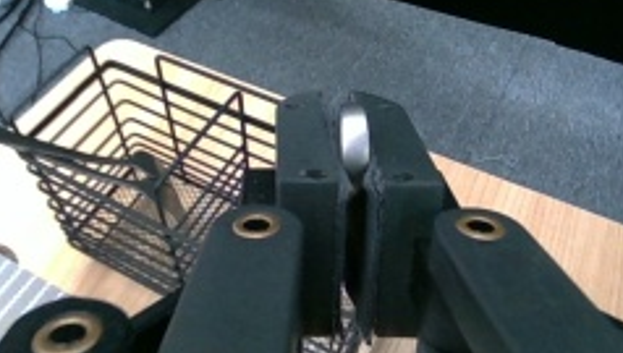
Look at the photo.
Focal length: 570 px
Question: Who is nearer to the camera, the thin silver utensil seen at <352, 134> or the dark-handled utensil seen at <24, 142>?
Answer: The thin silver utensil

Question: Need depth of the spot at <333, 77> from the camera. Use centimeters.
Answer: 146 cm

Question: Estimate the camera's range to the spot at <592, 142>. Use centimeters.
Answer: 135 cm

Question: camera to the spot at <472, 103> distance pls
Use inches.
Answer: 56 in

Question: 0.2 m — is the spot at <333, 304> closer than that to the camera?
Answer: Yes

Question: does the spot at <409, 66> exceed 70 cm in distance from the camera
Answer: Yes

